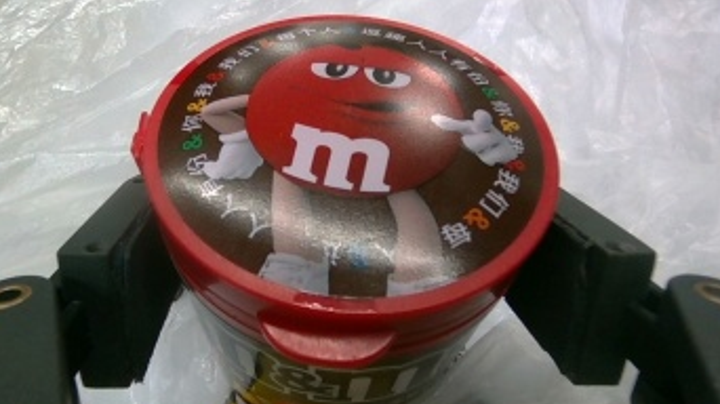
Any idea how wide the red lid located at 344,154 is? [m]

0.065 metres

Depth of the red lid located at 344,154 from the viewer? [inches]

2.8 inches

